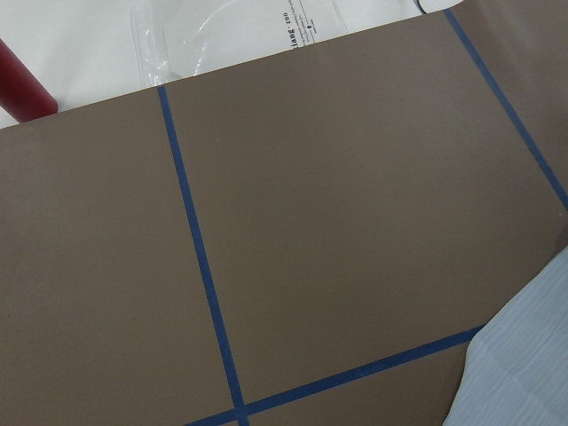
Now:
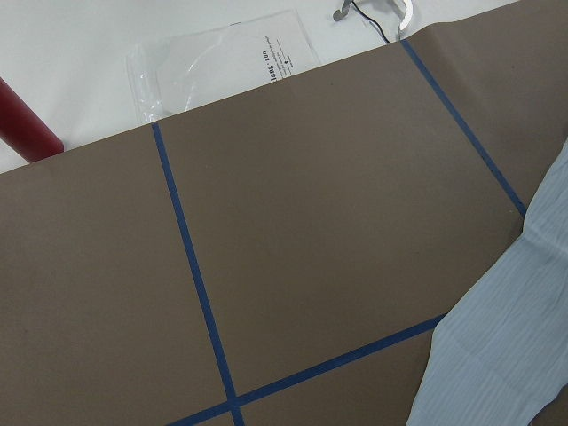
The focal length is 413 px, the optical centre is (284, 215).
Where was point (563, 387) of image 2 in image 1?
out of view
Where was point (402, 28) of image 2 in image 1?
out of view
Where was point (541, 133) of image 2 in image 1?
out of view
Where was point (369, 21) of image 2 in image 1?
out of view
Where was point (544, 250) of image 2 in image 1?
out of view
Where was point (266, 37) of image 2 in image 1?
out of view
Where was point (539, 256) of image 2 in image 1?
out of view
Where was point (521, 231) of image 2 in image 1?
out of view
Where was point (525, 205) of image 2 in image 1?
out of view
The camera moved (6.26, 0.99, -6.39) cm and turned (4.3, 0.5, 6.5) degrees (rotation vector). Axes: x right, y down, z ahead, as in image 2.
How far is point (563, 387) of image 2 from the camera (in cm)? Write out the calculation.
Match in image 1: out of view, so can't triangulate
Depth ≈ 42.0 cm
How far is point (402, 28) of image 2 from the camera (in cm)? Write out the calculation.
Match in image 1: out of view, so can't triangulate
Depth ≈ 78.1 cm
